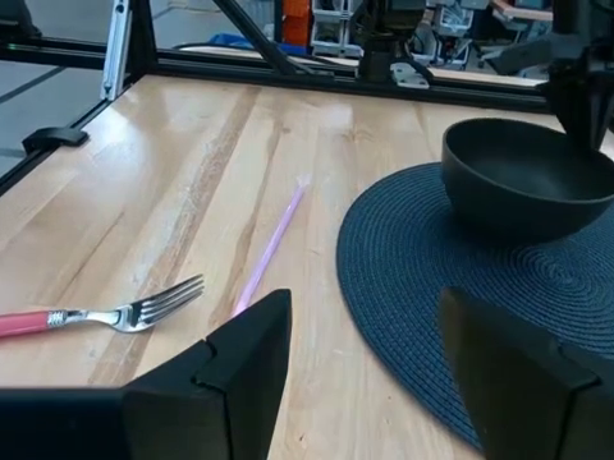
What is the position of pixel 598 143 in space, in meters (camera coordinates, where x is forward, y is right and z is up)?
(0.368, 0.268, 0.080)

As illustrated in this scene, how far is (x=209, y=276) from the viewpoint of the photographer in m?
0.320

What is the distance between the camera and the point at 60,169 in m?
0.422

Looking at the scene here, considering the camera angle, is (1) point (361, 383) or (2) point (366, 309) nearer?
(1) point (361, 383)

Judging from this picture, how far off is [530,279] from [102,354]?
1.058 ft

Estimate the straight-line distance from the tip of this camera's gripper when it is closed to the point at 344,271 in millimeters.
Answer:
221

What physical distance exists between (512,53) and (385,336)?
0.837ft

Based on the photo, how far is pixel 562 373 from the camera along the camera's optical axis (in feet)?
0.196

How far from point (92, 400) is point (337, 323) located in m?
0.264

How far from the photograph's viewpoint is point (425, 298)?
0.311m

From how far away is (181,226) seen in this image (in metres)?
0.363

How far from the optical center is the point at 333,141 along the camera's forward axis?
0.510 metres

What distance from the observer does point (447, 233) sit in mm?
375

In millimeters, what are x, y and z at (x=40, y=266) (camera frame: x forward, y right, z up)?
(316, -200, -27)

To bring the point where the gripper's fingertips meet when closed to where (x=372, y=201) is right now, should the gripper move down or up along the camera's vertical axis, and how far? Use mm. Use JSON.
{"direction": "up", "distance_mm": 47}

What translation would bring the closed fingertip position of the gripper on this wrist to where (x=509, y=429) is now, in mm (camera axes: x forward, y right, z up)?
(-37, 22, -17)

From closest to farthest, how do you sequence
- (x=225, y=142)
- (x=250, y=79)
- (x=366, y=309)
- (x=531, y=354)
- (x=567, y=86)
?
1. (x=531, y=354)
2. (x=366, y=309)
3. (x=567, y=86)
4. (x=225, y=142)
5. (x=250, y=79)

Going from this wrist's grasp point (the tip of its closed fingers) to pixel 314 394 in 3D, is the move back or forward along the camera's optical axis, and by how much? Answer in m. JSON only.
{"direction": "forward", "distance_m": 0.140}

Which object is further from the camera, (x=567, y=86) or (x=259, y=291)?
(x=567, y=86)

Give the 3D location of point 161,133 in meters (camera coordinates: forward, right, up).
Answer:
(0.495, -0.171, 0.114)

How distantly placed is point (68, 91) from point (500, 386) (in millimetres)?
3021

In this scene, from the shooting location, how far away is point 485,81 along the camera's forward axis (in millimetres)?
686

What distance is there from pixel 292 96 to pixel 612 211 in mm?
431

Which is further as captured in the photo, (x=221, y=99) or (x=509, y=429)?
(x=221, y=99)

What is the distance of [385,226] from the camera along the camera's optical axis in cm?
37.6

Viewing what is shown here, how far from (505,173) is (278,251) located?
0.246 meters

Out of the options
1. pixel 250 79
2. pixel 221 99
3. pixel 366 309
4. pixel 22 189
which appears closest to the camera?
pixel 366 309
